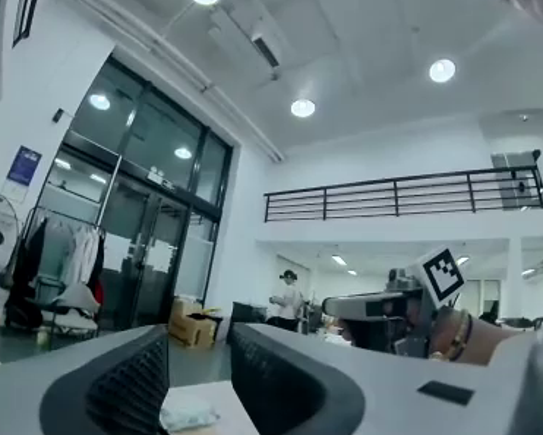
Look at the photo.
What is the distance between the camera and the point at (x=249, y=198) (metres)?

roughly 6.123 m

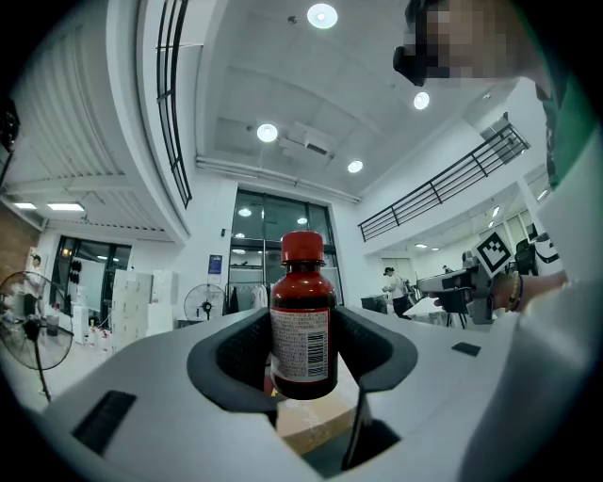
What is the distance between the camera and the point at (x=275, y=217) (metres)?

roughly 5.010 m

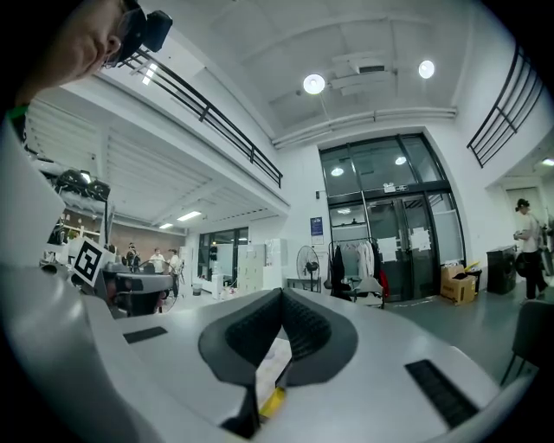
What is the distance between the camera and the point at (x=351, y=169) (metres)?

roughly 3.629 m

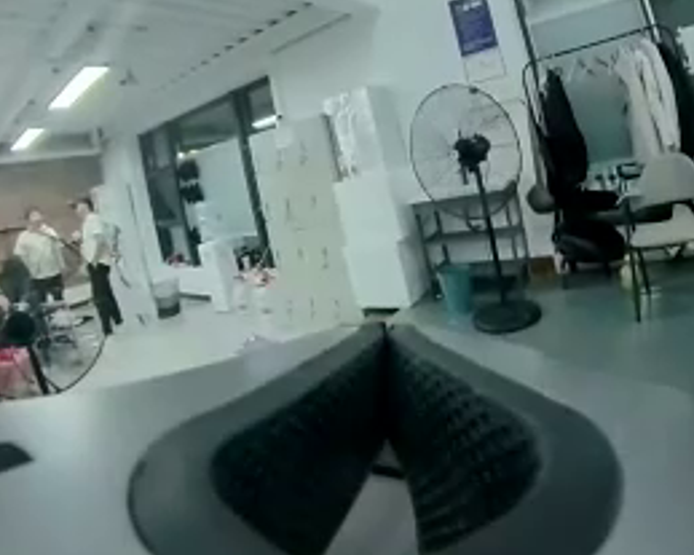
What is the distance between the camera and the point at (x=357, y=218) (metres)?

roughly 3.272 m

